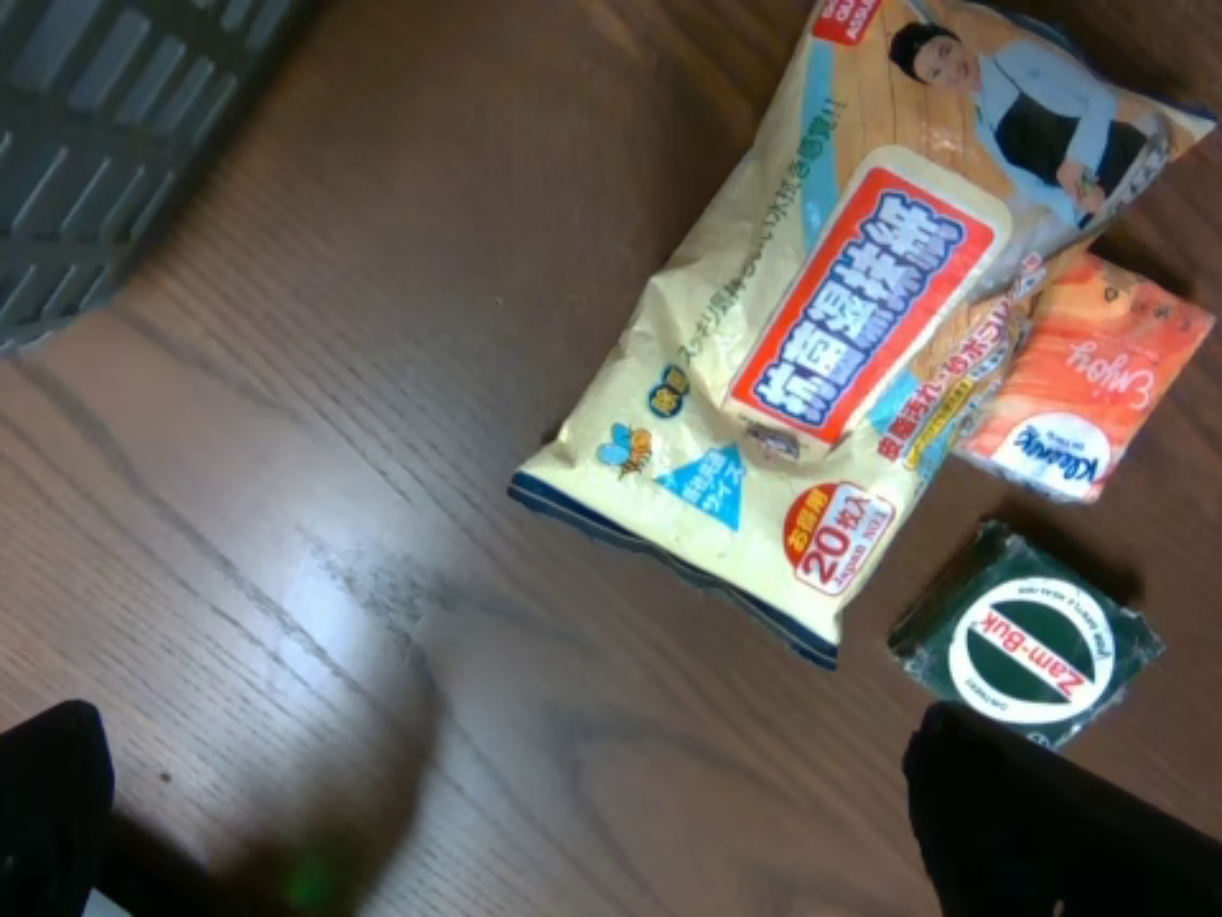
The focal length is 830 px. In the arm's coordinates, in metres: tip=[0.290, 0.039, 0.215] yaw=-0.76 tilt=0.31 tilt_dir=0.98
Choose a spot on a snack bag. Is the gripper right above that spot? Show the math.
Snack bag: at (948, 154)
Going straight down, the gripper lands at: (528, 474)
Offset right in the picture ~ 0.122 m
Offset up in the picture ~ 0.101 m
Picture right, in the arm's axes = (cos(yaw), sin(yaw)) = (cos(-0.76), sin(-0.76)) = (0.725, -0.689)
Picture up, in the arm's axes = (-sin(yaw), cos(yaw)) = (0.689, 0.725)
Move = offset right * picture right + offset up * picture up = 0.122 * (0.725, -0.689) + 0.101 * (0.689, 0.725) = (0.158, -0.011) m
Target = tip + move = (0.290, 0.039) + (0.158, -0.011) = (0.448, 0.028) m
Length of the move = sqrt(0.158**2 + (-0.011)**2) = 0.158 m
Lined up (within 0.02 m)? 0.158 >= 0.02, so no
